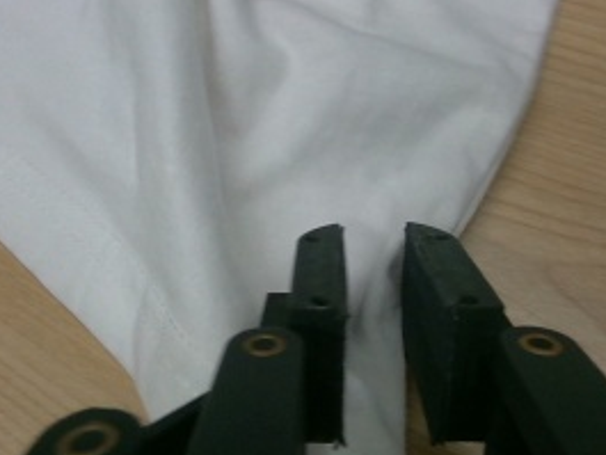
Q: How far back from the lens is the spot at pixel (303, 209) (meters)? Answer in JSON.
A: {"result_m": 0.108}
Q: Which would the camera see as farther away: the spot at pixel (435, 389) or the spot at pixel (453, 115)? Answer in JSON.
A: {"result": "spot at pixel (453, 115)"}
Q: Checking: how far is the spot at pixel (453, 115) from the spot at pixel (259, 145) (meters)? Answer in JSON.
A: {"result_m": 0.045}
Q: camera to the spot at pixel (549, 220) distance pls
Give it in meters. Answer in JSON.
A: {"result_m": 0.115}
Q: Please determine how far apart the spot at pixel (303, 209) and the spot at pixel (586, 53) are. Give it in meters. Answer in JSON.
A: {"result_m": 0.092}
